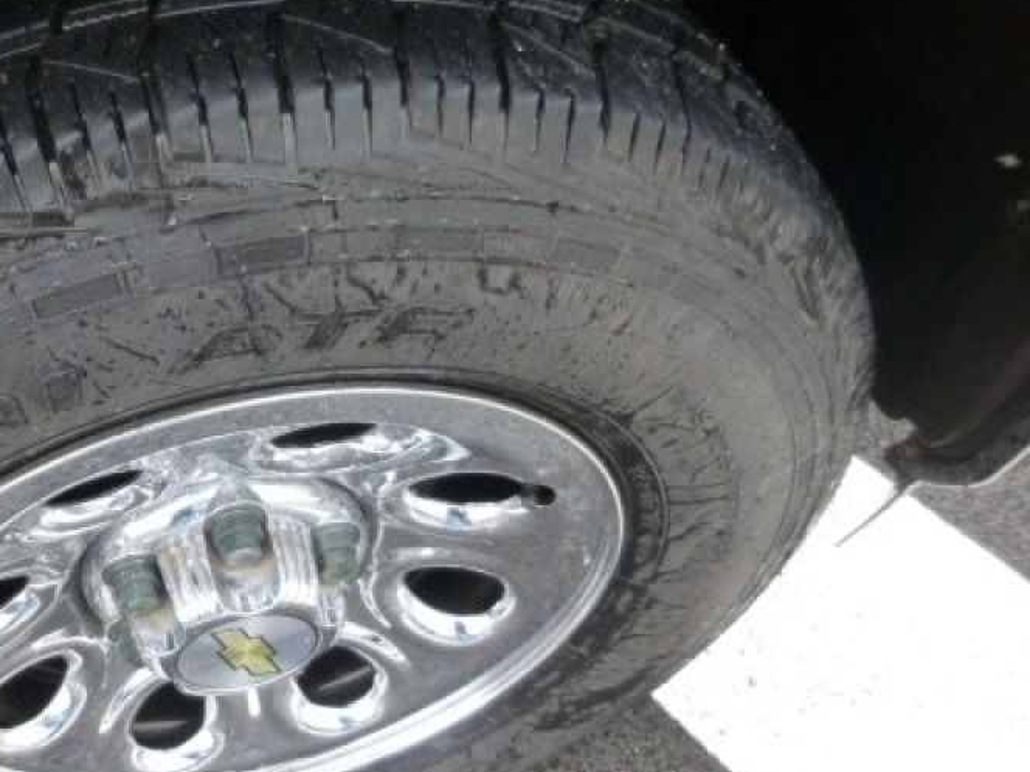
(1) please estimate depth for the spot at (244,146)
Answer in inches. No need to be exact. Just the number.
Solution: 41
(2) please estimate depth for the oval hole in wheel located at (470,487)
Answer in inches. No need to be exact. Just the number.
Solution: 53
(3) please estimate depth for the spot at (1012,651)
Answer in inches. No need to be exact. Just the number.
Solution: 63
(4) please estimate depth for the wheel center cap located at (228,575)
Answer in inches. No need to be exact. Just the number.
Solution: 50
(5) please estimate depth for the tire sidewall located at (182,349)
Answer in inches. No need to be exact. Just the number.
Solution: 43
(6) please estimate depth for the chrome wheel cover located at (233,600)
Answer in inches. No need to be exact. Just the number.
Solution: 50
